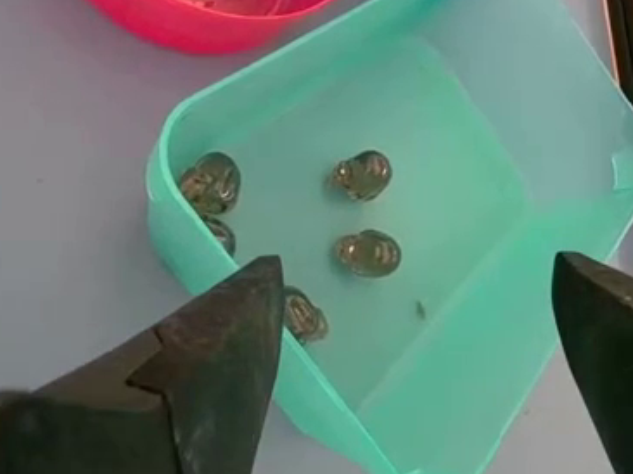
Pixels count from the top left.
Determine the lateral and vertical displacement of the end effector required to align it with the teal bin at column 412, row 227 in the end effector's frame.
right by 1.2 centimeters; down by 4.6 centimeters
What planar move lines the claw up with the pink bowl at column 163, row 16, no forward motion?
left by 7.5 centimeters; up by 4.5 centimeters
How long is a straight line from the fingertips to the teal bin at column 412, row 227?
approximately 13.8 centimeters
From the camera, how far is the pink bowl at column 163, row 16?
approximately 18.2 centimeters
